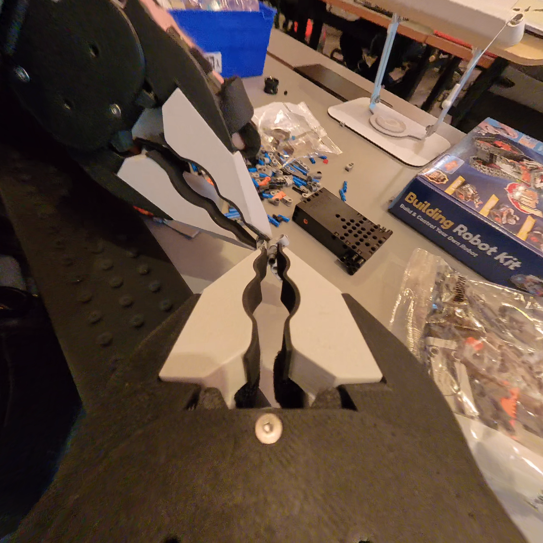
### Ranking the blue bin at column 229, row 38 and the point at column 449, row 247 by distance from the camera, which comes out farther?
blue bin at column 229, row 38

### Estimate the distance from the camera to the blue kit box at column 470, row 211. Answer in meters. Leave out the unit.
0.257

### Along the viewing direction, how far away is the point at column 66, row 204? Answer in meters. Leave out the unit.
0.232

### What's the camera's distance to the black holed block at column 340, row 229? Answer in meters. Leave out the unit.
0.262

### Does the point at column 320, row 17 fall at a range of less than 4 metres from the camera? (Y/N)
Y

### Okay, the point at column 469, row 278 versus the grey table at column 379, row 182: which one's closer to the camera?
point at column 469, row 278

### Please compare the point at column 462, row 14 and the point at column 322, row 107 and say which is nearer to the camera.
point at column 462, row 14

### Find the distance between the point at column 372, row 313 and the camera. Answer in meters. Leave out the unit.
0.237

